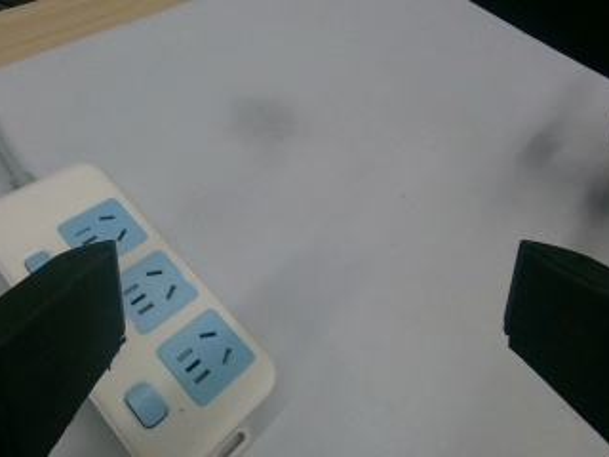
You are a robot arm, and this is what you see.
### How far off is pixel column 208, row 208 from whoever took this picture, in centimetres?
27.0 cm

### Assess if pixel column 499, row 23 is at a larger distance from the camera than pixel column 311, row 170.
Yes

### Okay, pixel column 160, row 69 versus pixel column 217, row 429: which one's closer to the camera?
Pixel column 217, row 429

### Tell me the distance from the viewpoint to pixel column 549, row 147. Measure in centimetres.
40.6 cm

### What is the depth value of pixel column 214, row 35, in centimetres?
37.1 cm

